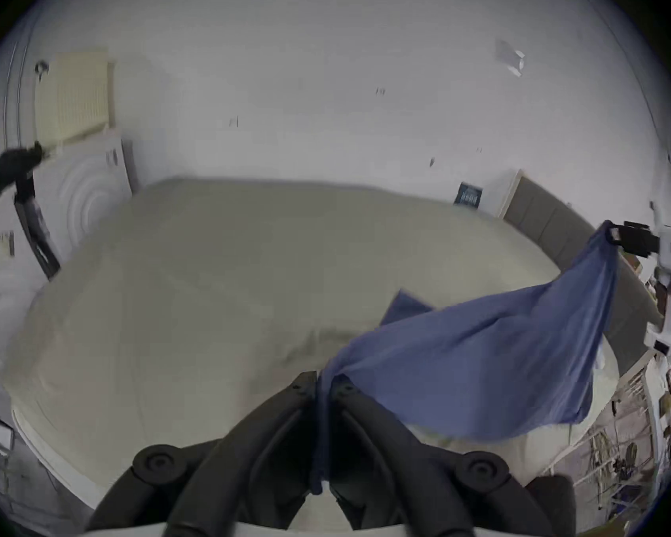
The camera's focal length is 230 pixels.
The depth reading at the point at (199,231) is 55.8 cm.
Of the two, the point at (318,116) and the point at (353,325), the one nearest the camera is the point at (353,325).
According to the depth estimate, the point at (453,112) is 84.3 cm from the camera.
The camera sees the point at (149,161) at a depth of 83.2 cm.
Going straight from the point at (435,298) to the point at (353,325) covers 22.5 cm.
